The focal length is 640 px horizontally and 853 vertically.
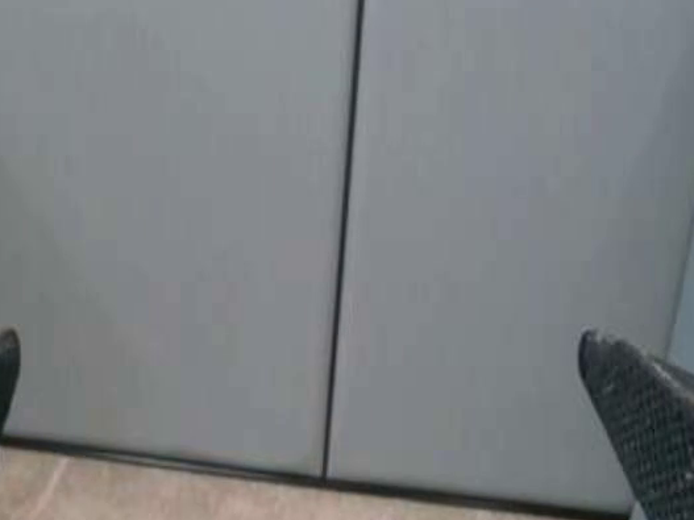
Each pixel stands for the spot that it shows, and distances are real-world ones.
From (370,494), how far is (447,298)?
0.776 ft

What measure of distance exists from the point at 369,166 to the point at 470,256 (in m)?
0.150

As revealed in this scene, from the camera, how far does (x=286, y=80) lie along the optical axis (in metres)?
0.766

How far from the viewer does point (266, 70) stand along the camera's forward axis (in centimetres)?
76.2

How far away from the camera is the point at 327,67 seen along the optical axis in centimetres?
76.3

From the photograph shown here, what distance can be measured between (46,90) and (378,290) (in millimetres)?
454

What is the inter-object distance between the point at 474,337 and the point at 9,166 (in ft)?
2.030

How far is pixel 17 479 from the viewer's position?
80.0cm

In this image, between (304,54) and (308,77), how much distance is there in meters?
0.019

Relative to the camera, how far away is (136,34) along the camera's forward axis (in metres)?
0.748

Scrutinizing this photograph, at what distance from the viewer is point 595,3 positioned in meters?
0.754

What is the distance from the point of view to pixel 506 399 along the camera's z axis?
864mm

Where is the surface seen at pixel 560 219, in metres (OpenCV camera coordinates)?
(0.246, -0.034, 0.810)

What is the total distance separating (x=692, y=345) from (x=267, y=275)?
1.639ft

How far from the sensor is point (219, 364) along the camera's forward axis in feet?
2.780

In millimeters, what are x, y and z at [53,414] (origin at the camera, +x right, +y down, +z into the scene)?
(-422, 164, 861)

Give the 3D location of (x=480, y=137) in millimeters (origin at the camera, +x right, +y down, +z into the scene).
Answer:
(148, -105, 786)

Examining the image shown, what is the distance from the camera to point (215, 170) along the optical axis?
0.788 metres
